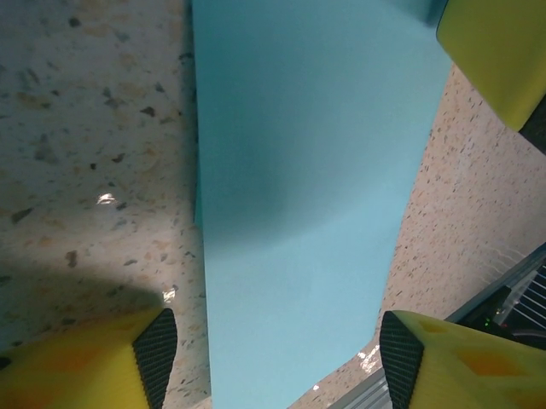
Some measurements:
The remaining forward travel before the fingers are even with the cyan sheet at pixel x=319, y=91 is 2.6cm.
In this image, the cyan sheet at pixel x=319, y=91 sits on the gripper's right.
The gripper-frame vertical offset from the gripper line to the cyan sheet at pixel x=319, y=91 comes out to 5.9cm up.
